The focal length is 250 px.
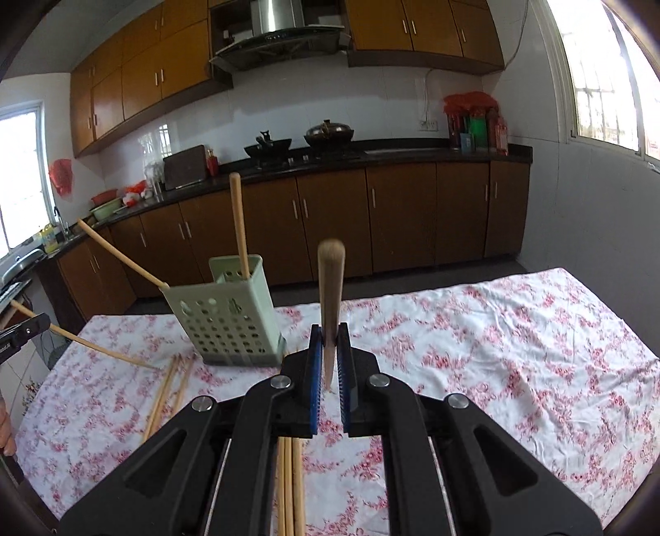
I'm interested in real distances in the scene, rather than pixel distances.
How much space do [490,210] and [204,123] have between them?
2212 millimetres

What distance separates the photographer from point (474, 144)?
1477 millimetres

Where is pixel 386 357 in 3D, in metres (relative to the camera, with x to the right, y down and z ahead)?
(0.077, 0.122, 0.326)

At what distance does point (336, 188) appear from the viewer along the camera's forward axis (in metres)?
1.360

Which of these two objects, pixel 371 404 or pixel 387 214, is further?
pixel 387 214

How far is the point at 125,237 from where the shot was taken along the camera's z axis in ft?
4.775

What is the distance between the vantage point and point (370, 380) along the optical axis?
78mm

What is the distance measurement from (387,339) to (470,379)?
136 millimetres

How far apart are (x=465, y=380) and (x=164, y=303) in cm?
204.3

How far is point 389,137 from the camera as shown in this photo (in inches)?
67.94

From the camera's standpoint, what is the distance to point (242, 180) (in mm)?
1324

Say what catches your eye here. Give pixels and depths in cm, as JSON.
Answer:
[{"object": "floral table", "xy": [516, 351], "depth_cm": 28.1}, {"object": "pale green perforated holder", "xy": [231, 326], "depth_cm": 29.6}]

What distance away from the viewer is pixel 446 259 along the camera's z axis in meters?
1.580

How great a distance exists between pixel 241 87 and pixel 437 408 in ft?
7.085

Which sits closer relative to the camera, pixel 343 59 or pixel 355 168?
pixel 355 168

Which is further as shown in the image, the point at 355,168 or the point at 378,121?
the point at 378,121

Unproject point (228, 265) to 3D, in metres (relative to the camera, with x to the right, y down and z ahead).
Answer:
(-0.134, -0.003, 0.320)

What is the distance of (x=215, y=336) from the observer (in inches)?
12.15
